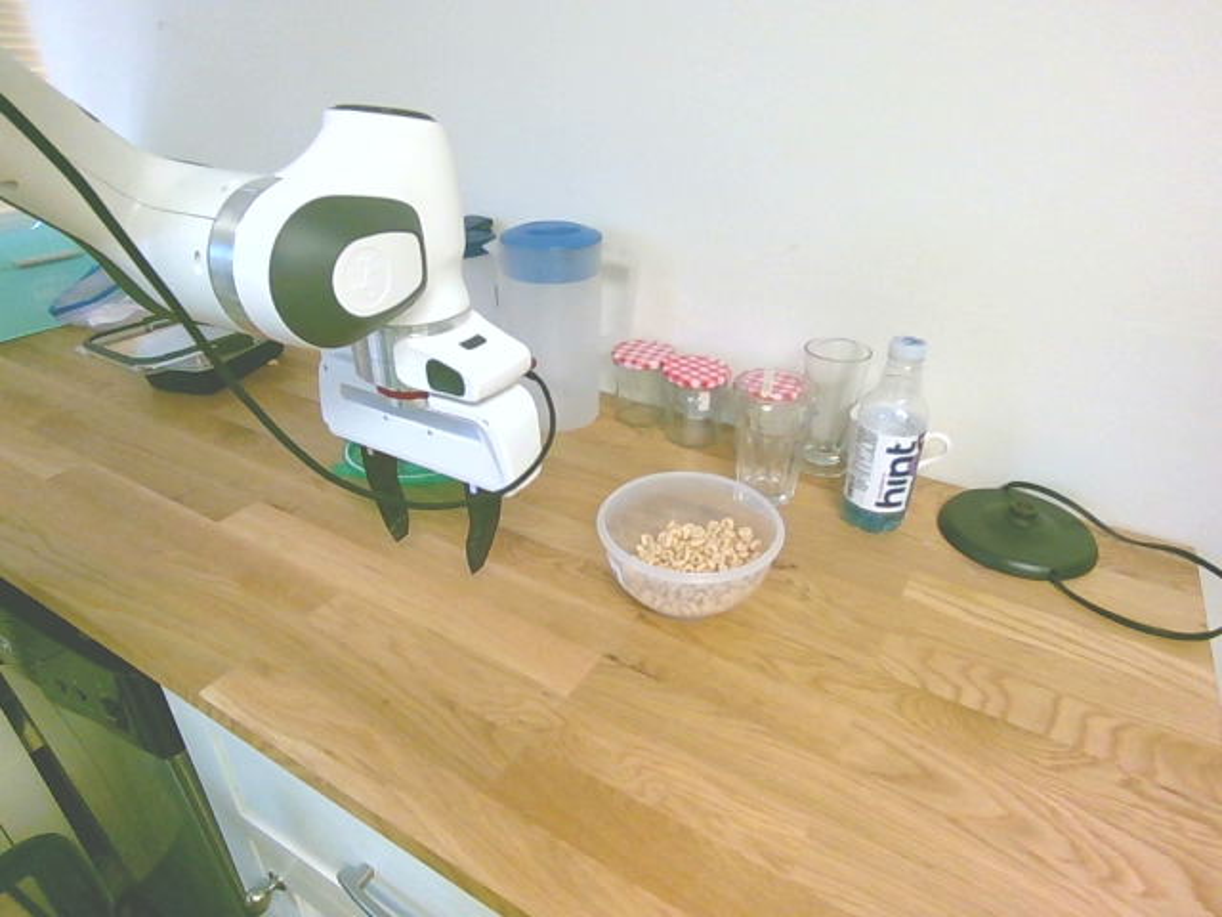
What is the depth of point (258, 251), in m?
0.389
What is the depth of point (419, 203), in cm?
46.1
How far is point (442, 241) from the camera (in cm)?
48.4
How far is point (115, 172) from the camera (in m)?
0.404
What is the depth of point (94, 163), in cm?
39.1
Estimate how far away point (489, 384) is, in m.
0.498
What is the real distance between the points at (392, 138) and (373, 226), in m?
0.069
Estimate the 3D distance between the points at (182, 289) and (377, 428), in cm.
18.8
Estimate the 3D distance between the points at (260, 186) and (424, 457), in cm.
22.6
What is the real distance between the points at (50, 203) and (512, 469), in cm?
29.5
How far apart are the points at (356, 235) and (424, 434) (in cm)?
18.8
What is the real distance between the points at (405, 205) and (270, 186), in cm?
7.3
